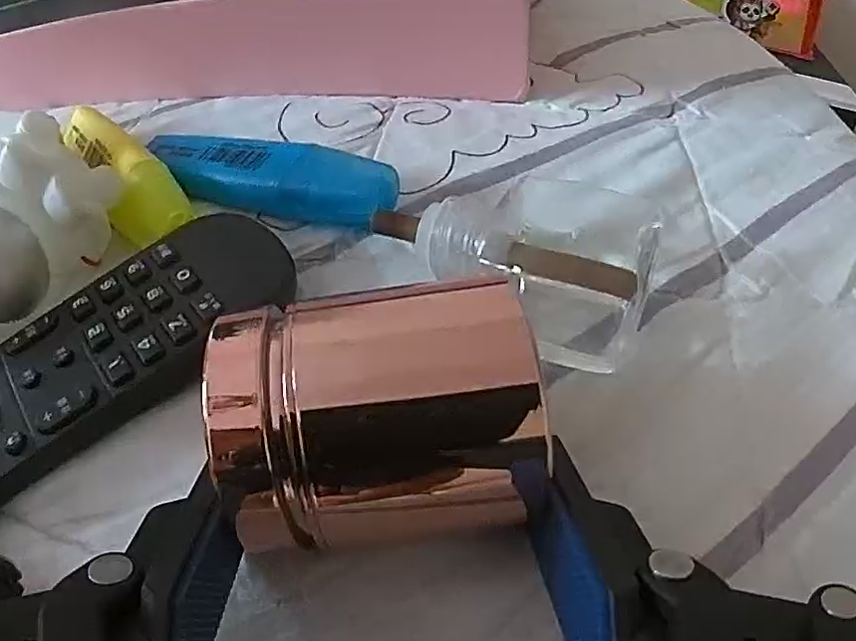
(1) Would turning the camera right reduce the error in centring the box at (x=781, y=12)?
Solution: yes
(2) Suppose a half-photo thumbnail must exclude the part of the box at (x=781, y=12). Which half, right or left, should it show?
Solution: left
